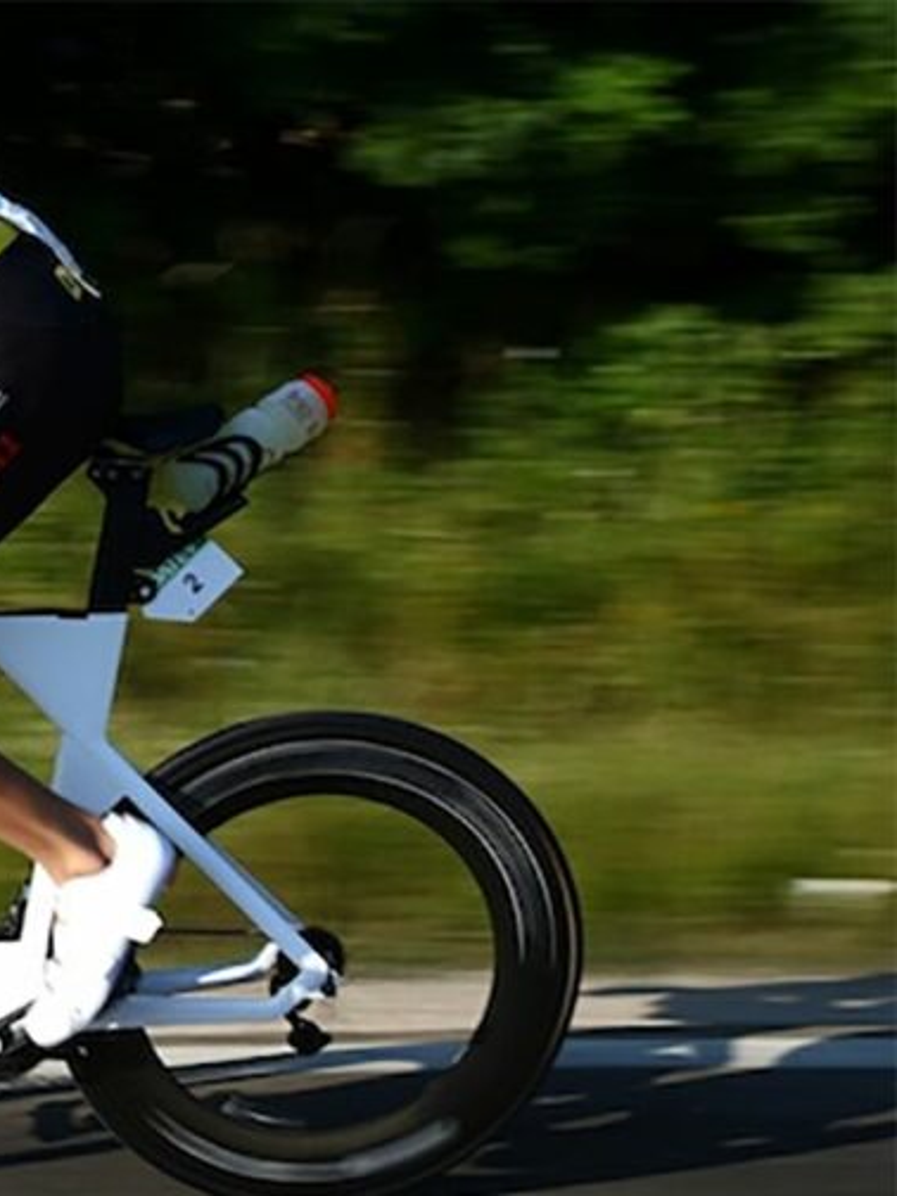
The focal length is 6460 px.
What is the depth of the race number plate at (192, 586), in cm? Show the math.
Endpoints: (221, 545), (147, 619)
Real span ≈ 15.3 cm
Span in pixels = √((221 − 147)² + (619 − 545)²) = 105 px
Distance from the camera = focal length × real span ÷ span in pixels = 6460 × 15.3 ÷ 105 = 941.3 cm
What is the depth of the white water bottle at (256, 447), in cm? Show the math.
Endpoints: (157, 505), (334, 389)
Real span ≈ 31.3 cm
Span in pixels = √((334 − 157)² + (505 − 389)²) = 212 px
Distance from the camera = focal length × real span ÷ span in pixels = 6460 × 31.3 ÷ 212 = 953.8 cm
